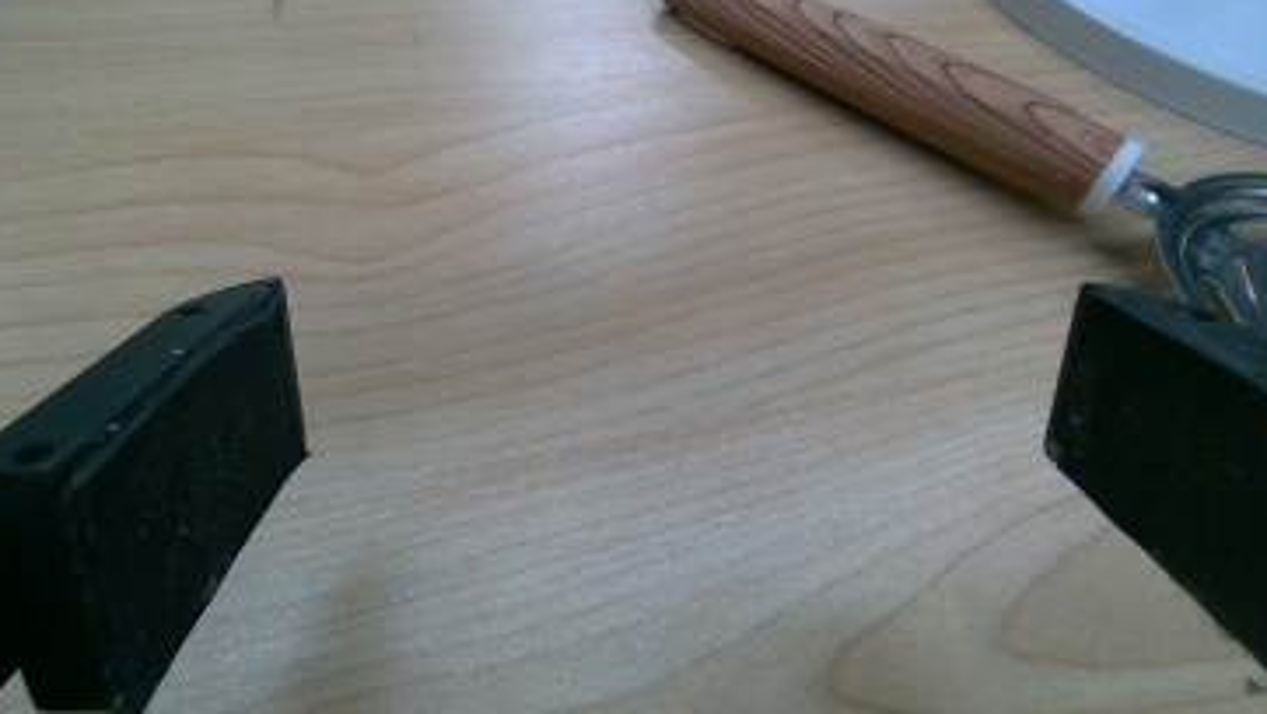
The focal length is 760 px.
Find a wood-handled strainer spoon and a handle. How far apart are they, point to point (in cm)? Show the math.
Wood-handled strainer spoon: at (1247, 225), depth ~ 15.6 cm
Handle: at (967, 110), depth ~ 16.4 cm
Difference across the image ~ 6.0 cm
Depth difference = 16.4 - 15.6 = 0.8 cm
Distance = sqrt(difference across the image**2 + depth difference**2) = sqrt(6.0**2 + 0.8**2) = 6.1 cm
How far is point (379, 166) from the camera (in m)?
0.164
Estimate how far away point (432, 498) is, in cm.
11.8
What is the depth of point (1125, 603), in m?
0.115
